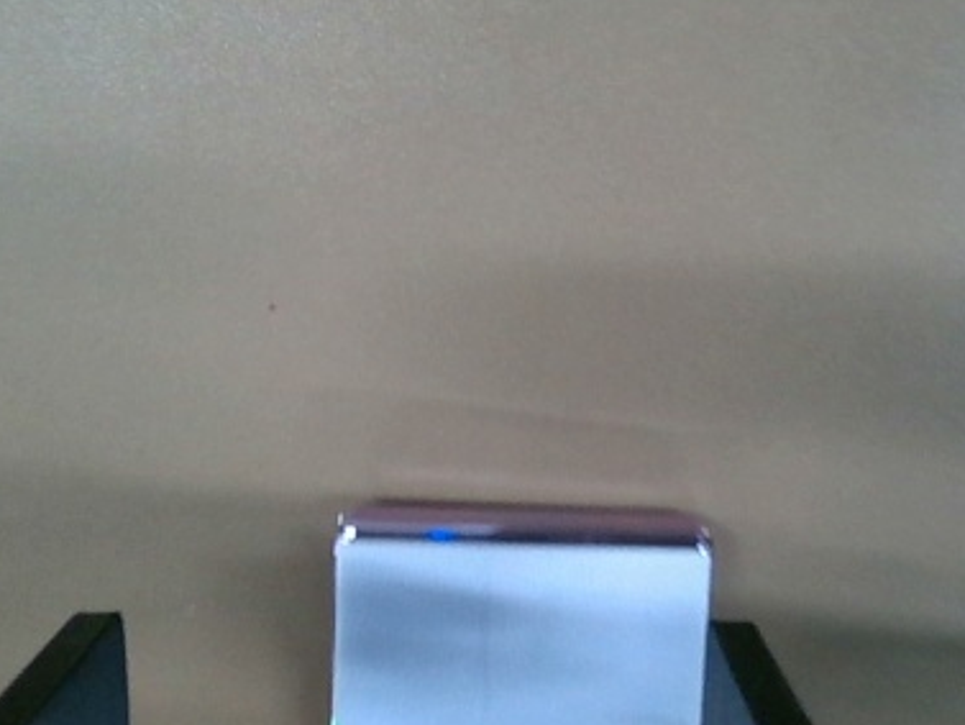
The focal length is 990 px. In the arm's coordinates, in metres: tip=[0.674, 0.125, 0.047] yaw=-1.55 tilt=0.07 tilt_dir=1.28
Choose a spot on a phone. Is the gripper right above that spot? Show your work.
Phone: at (520, 644)
Where the gripper would land: (444, 574)
Offset right in the image ~ 0.015 m
Offset up in the image ~ -0.015 m
Image right, in the arm's axes = (cos(yaw), sin(yaw)) = (cos(-1.55), sin(-1.55)) = (0.021, -1.000)
Image up, in the arm's axes = (-sin(yaw), cos(yaw)) = (1.000, 0.021)
Move = offset right * image right + offset up * image up = 0.015 * (0.021, -1.000) + (-0.015) * (1.000, 0.021) = (-0.015, -0.015) m
Target = tip + move = (0.674, 0.125) + (-0.015, -0.015) = (0.659, 0.110) m
Distance to move = sqrt((-0.015)**2 + (-0.015)**2) = 0.021 m
Lined up (within 0.02 m)? 0.021 >= 0.02, so no
